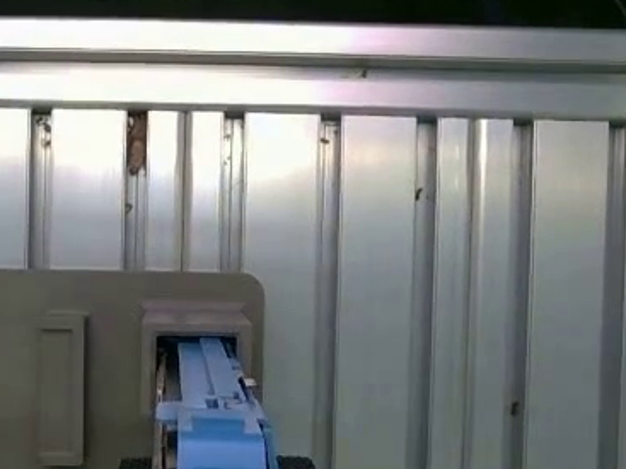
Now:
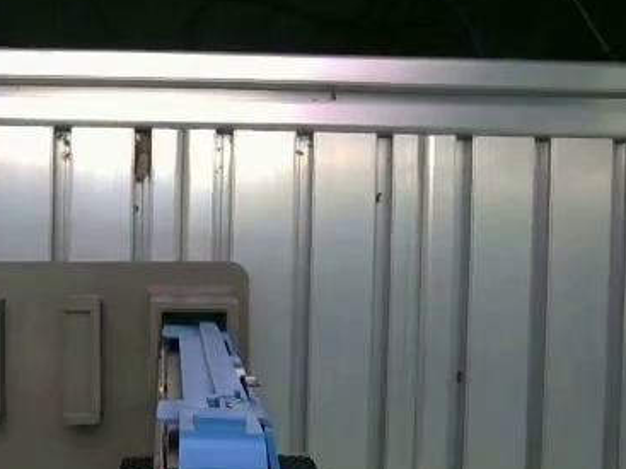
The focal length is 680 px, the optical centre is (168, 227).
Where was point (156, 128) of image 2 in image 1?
[153, 111]
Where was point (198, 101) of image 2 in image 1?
[204, 79]
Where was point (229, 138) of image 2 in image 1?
[240, 123]
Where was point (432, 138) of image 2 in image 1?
[484, 124]
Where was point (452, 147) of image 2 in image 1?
[509, 134]
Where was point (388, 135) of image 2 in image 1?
[430, 119]
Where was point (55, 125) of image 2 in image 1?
[33, 107]
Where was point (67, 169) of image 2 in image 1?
[47, 160]
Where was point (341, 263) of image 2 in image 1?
[375, 272]
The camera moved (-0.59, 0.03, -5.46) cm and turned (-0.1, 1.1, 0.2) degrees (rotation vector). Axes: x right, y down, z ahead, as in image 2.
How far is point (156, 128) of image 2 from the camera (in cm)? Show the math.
Same point in image 1: (153, 111)
Lens distortion: small
With the camera's turn undone = (153, 111) rotated by (0.1, -1.1, -0.2) degrees = (140, 110)
Disparity in y = 110 - 128 = -18 px
Pixels from centre = 110 - 227 = -117 px
Depth = (focal length * move down - pixels from centre * move ahead) / disparity = (680 * 0.03 - (-117) * (-5.46)) / (-18) = (20.4 - 638.82) / (-18) = -618.42 / (-18) = 34.4 cm
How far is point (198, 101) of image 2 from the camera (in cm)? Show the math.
Same point in image 1: (204, 79)
Lens distortion: small
With the camera's turn undone = (204, 79) rotated by (0.1, -1.1, -0.2) degrees = (190, 78)
Disparity in y = 78 - 101 = -23 px
Pixels from centre = 78 - 227 = -149 px
Depth = (focal length * move down - pixels from centre * move ahead) / disparity = (680 * 0.03 - (-149) * (-5.46)) / (-23) = (20.4 - 813.54) / (-23) = -793.14 / (-23) = 34.5 cm
